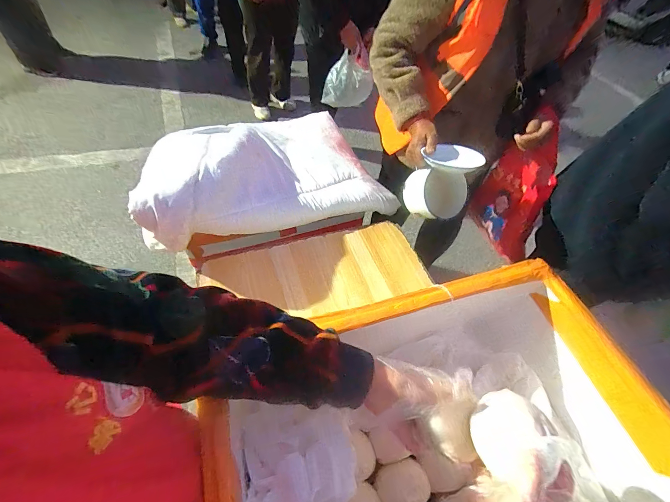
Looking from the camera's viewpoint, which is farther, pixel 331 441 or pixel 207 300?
pixel 331 441

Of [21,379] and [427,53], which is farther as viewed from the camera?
[427,53]

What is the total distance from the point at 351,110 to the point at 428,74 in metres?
1.449

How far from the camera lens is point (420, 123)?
28.87 inches

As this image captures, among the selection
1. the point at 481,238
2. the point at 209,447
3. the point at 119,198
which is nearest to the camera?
the point at 209,447

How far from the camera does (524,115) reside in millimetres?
778

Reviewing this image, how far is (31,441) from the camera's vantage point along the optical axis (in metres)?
0.143

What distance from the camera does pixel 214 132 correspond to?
1017 millimetres

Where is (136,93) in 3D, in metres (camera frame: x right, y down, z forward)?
(-1.396, -1.105, 2.117)

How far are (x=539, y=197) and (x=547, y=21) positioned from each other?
15.43 inches

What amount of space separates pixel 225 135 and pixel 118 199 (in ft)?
4.023

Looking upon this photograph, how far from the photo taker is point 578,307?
1.632 ft

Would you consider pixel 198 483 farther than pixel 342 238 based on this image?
No

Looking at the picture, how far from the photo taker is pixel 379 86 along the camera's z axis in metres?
0.810

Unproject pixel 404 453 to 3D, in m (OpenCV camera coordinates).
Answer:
(0.112, 0.327, 0.487)

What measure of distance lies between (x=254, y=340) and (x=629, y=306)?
1.338 metres

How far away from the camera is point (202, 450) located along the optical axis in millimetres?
295

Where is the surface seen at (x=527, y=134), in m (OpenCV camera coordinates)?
(0.470, -0.285, 0.739)

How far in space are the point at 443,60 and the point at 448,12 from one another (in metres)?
0.090

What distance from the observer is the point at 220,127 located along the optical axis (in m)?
1.029

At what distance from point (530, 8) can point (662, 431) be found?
0.781 metres

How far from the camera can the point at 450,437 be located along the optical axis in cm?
36.3

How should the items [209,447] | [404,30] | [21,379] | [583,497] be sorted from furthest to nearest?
[404,30] → [583,497] → [209,447] → [21,379]
